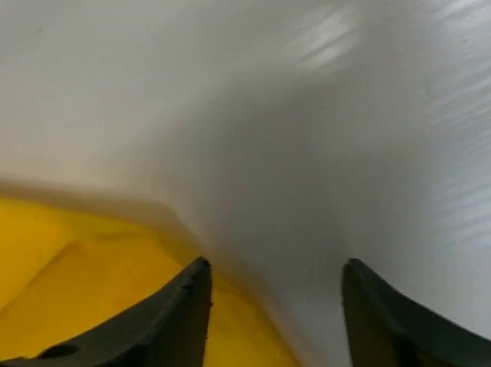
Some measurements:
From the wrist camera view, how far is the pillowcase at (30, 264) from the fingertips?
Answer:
Around 9.9 cm, I'd say.
